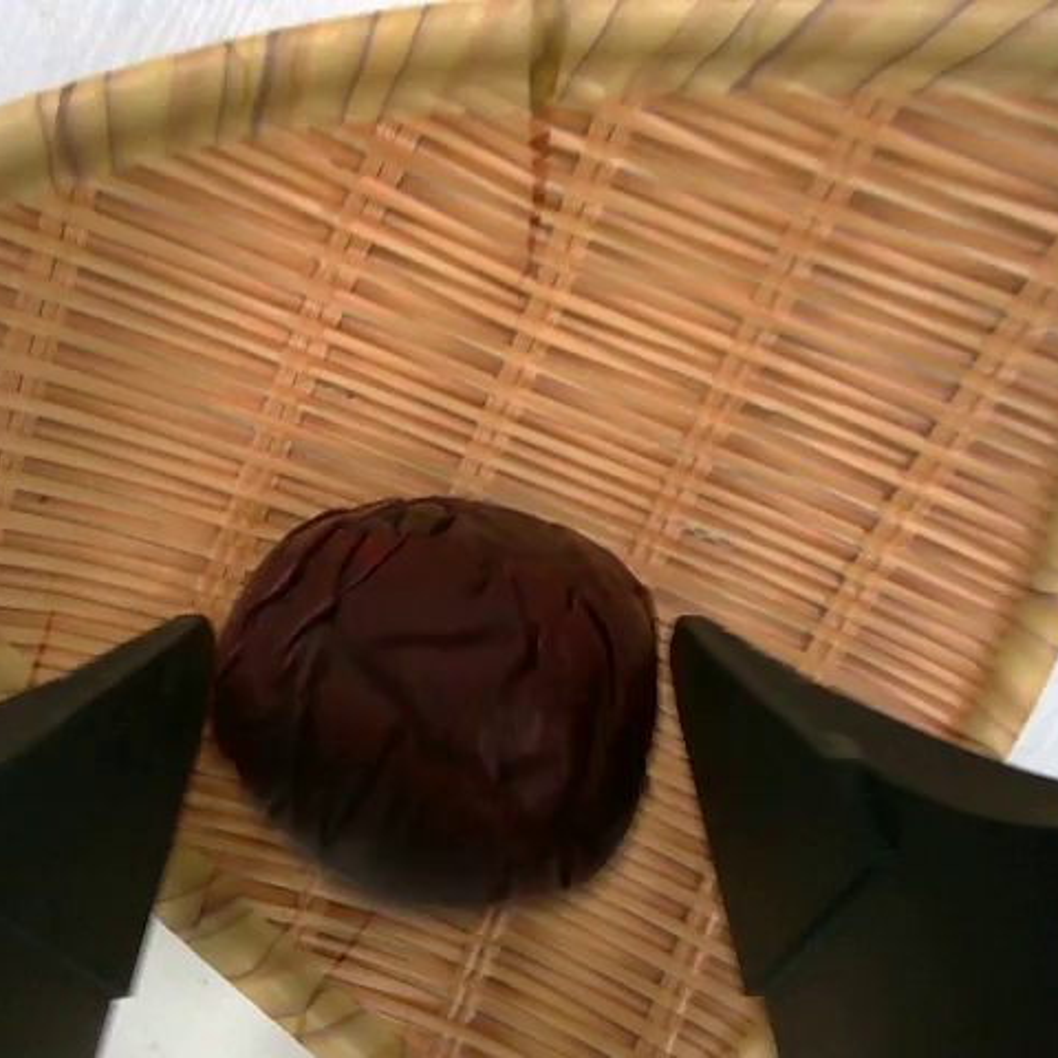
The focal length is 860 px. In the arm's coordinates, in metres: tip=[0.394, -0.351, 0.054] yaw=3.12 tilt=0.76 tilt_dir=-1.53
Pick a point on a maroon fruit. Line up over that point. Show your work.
Maroon fruit: at (435, 693)
Spot straight below the gripper: (438, 637)
Offset right in the image: about 0.002 m
Offset up in the image: about -0.001 m
Image right, in the arm's axes = (cos(yaw), sin(yaw)) = (cos(3.12), sin(3.12)) = (-1.000, 0.022)
Image up, in the arm's axes = (-sin(yaw), cos(yaw)) = (-0.022, -1.000)
Move = offset right * image right + offset up * image up = 0.002 * (-1.000, 0.022) + (-0.001) * (-0.022, -1.000) = (-0.002, 0.001) m
Target = tip + move = (0.394, -0.351) + (-0.002, 0.001) = (0.392, -0.350) m
Distance to move = sqrt((-0.002)^2 + 0.001^2) = 0.002 m
Lined up already (within 0.02 m)? 0.002 < 0.02, so yes
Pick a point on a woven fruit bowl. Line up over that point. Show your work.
Woven fruit bowl: at (779, 296)
Spot straight below the gripper: (438, 637)
Offset right in the image: about 0.061 m
Offset up in the image: about 0.058 m
Image right, in the arm's axes = (cos(yaw), sin(yaw)) = (cos(3.12), sin(3.12)) = (-1.000, 0.022)
Image up, in the arm's axes = (-sin(yaw), cos(yaw)) = (-0.022, -1.000)
Move = offset right * image right + offset up * image up = 0.061 * (-1.000, 0.022) + 0.058 * (-0.022, -1.000) = (-0.062, -0.057) m
Target = tip + move = (0.394, -0.351) + (-0.062, -0.057) = (0.332, -0.408) m
Distance to move = sqrt((-0.062)^2 + (-0.057)^2) = 0.084 m
Lined up already (within 0.02 m)? 0.084 >= 0.02, so no
